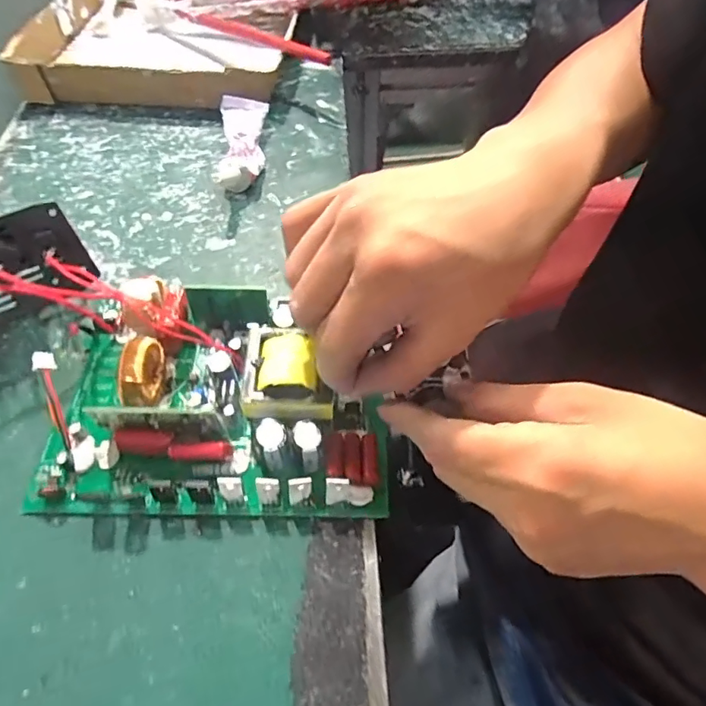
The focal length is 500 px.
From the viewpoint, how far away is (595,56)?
29.5 centimetres

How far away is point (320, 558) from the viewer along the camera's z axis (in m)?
0.233

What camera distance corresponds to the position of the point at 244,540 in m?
0.234

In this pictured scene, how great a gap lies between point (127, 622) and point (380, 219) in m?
0.196

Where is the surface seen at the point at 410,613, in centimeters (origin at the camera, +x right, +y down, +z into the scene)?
(4.9, 22.6, 45.5)

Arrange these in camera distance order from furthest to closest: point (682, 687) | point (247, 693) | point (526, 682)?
point (526, 682), point (682, 687), point (247, 693)

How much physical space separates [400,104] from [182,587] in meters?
0.505

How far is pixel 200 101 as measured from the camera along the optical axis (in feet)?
1.388

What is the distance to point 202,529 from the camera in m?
0.237

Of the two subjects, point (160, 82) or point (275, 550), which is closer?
point (275, 550)

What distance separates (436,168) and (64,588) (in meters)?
0.244

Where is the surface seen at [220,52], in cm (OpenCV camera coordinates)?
(-14.3, -32.4, 52.0)

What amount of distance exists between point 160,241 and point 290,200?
9.8cm

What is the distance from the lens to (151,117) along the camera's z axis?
42.4 cm

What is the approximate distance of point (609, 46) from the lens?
0.986 ft

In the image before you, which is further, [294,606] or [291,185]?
[291,185]

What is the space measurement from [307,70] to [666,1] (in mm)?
303

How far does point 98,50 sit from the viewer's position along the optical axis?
514 mm

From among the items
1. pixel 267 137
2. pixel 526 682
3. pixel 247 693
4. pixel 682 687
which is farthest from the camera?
pixel 267 137

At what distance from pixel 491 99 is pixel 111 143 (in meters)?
0.370

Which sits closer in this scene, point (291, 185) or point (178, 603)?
point (178, 603)

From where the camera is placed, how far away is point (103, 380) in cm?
27.5

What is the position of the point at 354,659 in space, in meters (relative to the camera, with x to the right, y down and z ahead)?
(0.000, 0.125, 0.213)
